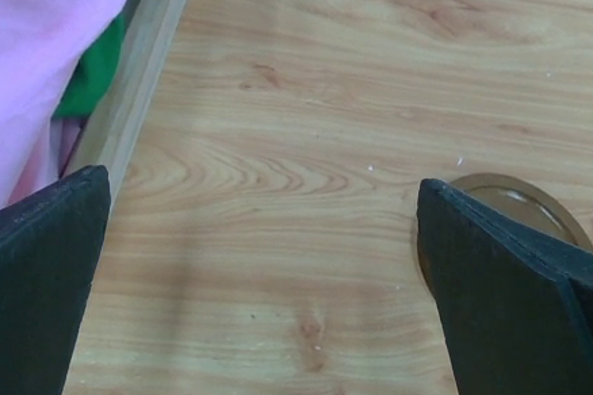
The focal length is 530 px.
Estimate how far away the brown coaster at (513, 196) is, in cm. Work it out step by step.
True span ≈ 7.8 cm
Edge pixels: (469, 175), (586, 234)
Span in the image = √((586 - 469)² + (234 - 175)²) = 131 px
Depth = focal length × true span / span in the image = 530 × 7.8 / 131 = 31.6 cm
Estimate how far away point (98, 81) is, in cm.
27.7
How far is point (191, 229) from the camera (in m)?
0.308
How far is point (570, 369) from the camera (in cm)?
7.4
